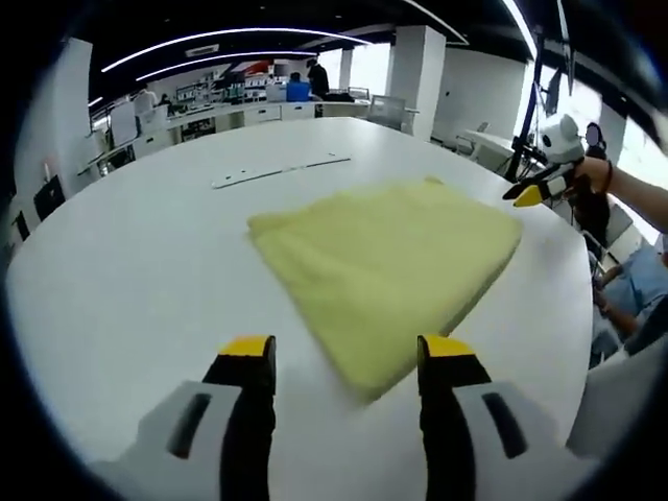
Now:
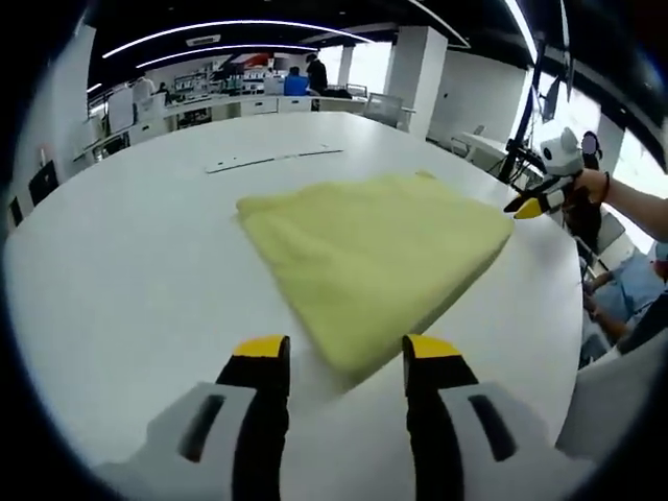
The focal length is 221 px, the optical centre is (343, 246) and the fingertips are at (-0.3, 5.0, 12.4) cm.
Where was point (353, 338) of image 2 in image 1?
[370, 355]
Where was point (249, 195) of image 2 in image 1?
[260, 212]
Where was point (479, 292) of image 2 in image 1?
[492, 300]
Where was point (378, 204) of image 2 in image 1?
[389, 214]
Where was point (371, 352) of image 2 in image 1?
[388, 368]
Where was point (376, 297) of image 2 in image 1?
[392, 313]
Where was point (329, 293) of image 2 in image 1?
[345, 311]
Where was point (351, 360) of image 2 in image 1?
[369, 377]
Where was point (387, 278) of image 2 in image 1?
[402, 292]
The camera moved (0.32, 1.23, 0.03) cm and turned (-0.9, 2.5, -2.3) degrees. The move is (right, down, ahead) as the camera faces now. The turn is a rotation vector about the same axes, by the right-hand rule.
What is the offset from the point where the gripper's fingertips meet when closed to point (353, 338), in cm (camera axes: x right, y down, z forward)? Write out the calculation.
In image 1: (370, 355)
Lens distortion: too large to triangulate
Estimated depth ≈ 14.5 cm
Right of the camera ≈ 0.7 cm
Down from the camera ≈ 6.4 cm
From the fingertips = (right, down, depth) - fingertips = (0.7, 6.4, 14.5) - (-0.3, 5.0, 12.4) = (1.0, 1.4, 2.1) cm
Is that point where the fingertips would close? no
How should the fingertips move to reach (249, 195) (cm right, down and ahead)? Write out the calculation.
In image 1: (260, 212)
Lens distortion: small
Without the rotation = (260, 212) rotated by (0.9, -2.5, 2.3) degrees = (250, 204)
Disparity in y = 204 - 195 = 9 px, too small to triangulate
Estimated depth ≈ 27.6 cm
Right of the camera ≈ -12.8 cm
Down from the camera ≈ -6.9 cm
From the fingertips = (right, down, depth) - fingertips = (-12.8, -6.9, 27.6) - (-0.3, 5.0, 12.4) = (-12.5, -11.9, 15.2) cm
Is that point where the fingertips would close? no
